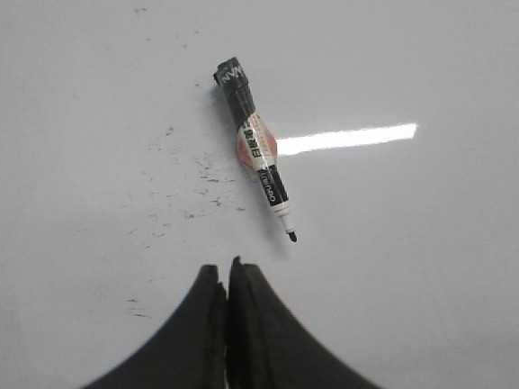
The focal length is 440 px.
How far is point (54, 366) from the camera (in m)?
0.35
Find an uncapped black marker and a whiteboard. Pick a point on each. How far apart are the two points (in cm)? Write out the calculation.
Uncapped black marker: at (258, 153), depth ≈ 31.2 cm
Whiteboard: at (52, 135), depth ≈ 34.1 cm
Difference across the image ≈ 15.8 cm
Depth difference = 34.1 - 31.2 = 2.9 cm
Distance = √(difference across the image² + depth difference²) = √(15.8² + 2.9²) = 16.1 cm
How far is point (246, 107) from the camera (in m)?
0.31
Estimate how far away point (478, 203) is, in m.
0.34
